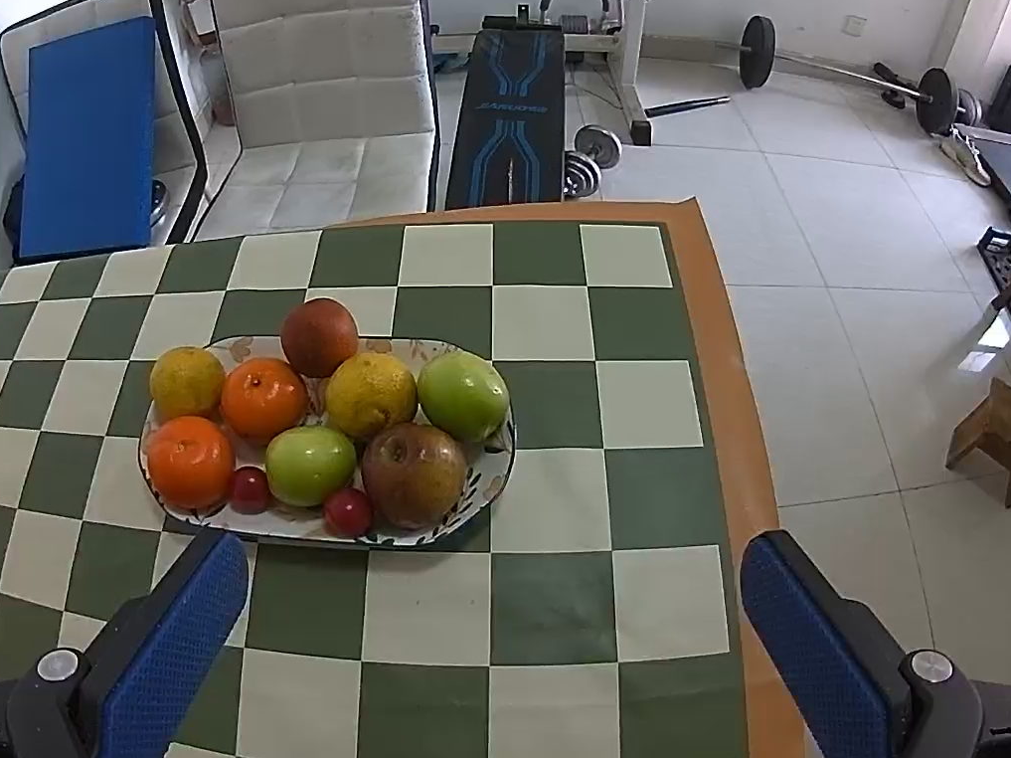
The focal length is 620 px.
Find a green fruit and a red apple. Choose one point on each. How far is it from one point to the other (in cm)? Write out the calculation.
Green fruit: at (310, 464), depth: about 36.2 cm
Red apple: at (250, 490), depth: about 37.2 cm
Offset in the image plane: about 5.1 cm
Depth offset = 37.2 - 36.2 = 1.0 cm
Straight-line distance = sqrt(offset in the image plane^2 + depth offset^2) = sqrt(5.1^2 + 1.0^2) = 5.2 cm
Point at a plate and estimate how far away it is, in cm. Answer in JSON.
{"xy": [487, 459], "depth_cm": 39.7}
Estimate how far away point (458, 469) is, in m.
0.36
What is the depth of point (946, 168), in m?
1.80
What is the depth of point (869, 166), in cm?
175.3
